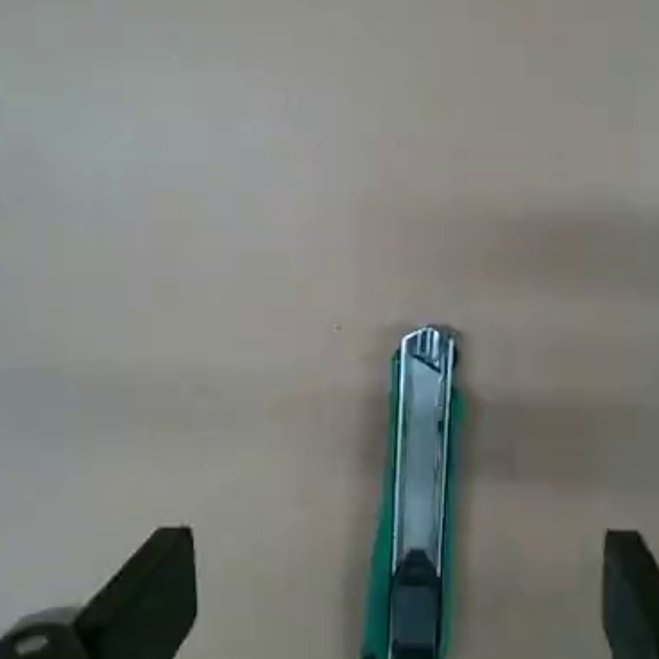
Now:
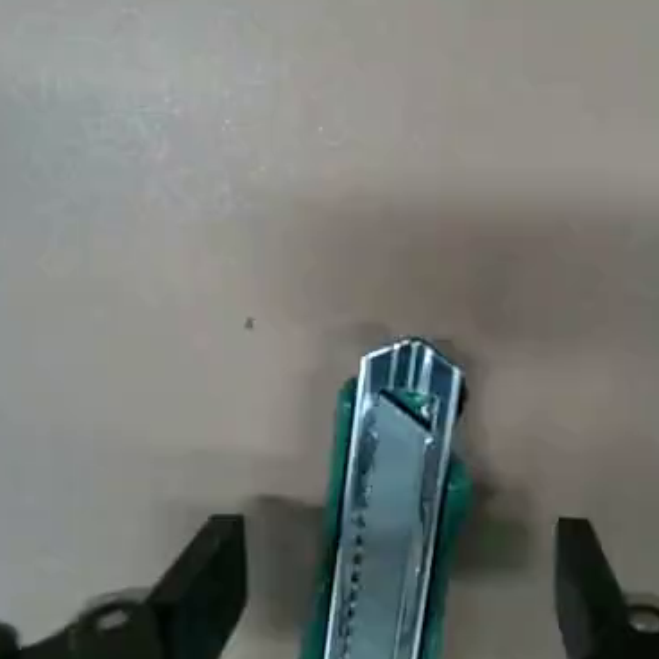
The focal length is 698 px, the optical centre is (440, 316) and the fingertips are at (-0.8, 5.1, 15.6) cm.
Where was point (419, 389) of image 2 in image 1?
[433, 352]
